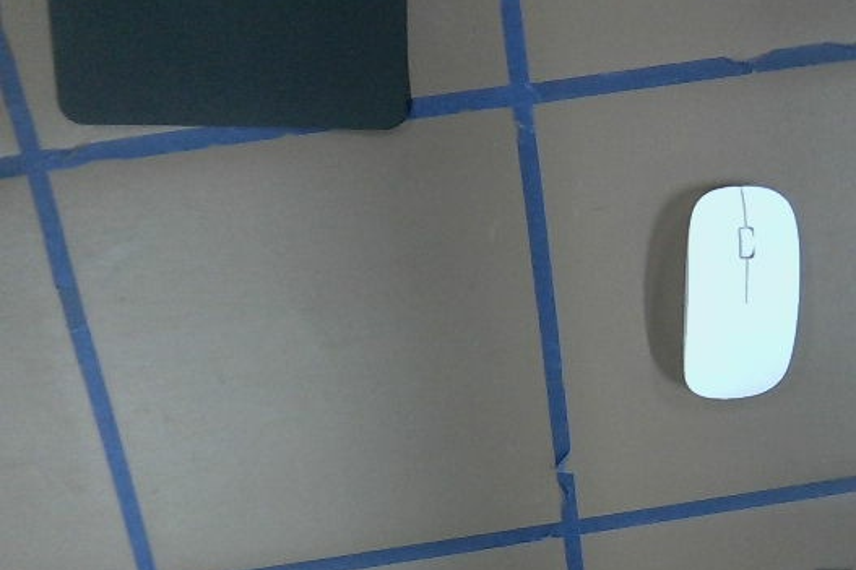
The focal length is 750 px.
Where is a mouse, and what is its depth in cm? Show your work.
Location: (741, 246)
Opposite edges: (739, 397), (746, 185)
Apparent span = √((746 - 739)² + (397 - 185)²) = 212 px
True span ≈ 11.3 cm
Depth = focal length × true span / apparent span = 750 × 11.3 / 212 = 40.0 cm
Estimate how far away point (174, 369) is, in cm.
39.2
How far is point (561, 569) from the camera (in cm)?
43.8
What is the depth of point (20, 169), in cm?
36.2
